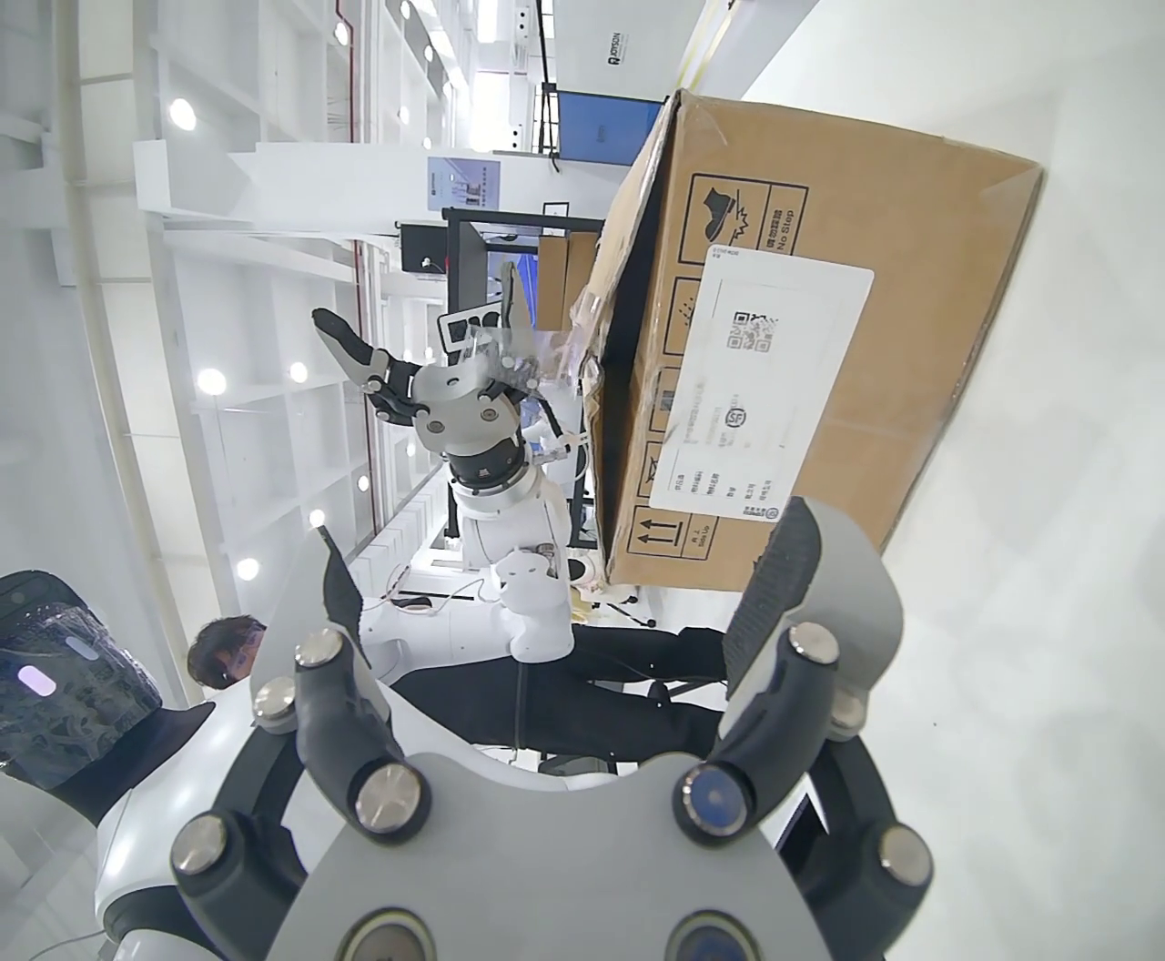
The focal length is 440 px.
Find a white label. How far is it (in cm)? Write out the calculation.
Location: (764, 391)
Opposite edges: (729, 518), (792, 256)
Size in the image = √((792 − 729)² + (518 − 256)²) = 269 px
Actual size ≈ 13.8 cm
Depth = focal length × actual size ÷ size in the image = 440 × 13.8 ÷ 269 = 22.6 cm
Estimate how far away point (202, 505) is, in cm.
373.7
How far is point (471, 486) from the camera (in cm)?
35.1
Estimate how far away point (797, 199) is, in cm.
18.5
